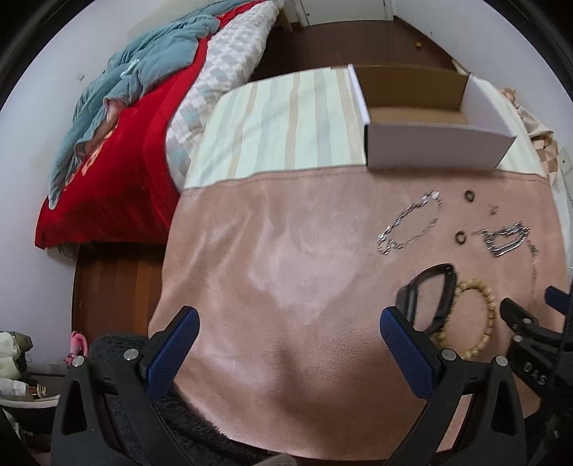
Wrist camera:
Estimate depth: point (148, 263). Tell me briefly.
870 millimetres or so.
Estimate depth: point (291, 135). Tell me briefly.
267 millimetres or so.
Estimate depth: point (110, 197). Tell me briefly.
394 millimetres or so.
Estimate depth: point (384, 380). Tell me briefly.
156 millimetres or so.
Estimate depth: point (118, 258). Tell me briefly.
949 millimetres or so.
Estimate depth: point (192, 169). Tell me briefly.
302 millimetres or so.
